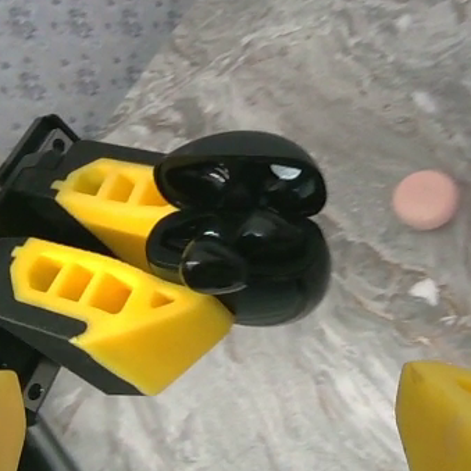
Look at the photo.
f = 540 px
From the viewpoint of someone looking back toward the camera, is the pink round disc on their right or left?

left

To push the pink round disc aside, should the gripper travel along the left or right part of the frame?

right

